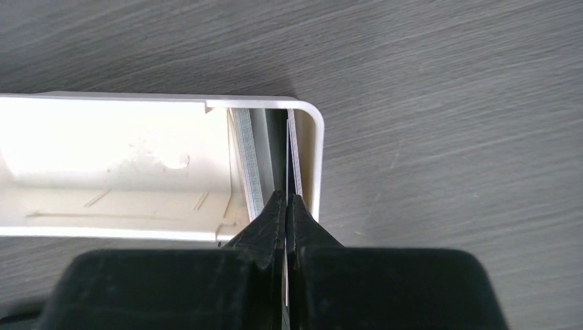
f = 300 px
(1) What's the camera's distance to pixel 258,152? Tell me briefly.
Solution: In camera coordinates, pixel 258,152 has a depth of 20.0cm.
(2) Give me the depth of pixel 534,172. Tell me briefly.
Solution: In this image, the depth of pixel 534,172 is roughly 25.1cm.
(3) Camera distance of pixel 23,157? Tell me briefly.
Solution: Along the camera's viewing axis, pixel 23,157 is 25.0cm out.
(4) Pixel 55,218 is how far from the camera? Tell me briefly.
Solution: In this image, the depth of pixel 55,218 is roughly 21.7cm.
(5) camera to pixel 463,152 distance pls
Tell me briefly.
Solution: The z-distance from the camera to pixel 463,152 is 24.5cm.
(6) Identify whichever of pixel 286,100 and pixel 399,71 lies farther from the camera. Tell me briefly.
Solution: When pixel 286,100 and pixel 399,71 are compared by camera distance, the farther is pixel 399,71.
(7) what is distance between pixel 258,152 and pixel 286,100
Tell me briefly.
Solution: The distance of pixel 258,152 from pixel 286,100 is about 4.5cm.
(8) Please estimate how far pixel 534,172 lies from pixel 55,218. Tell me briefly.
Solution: The straight-line distance between pixel 534,172 and pixel 55,218 is 38.4cm.
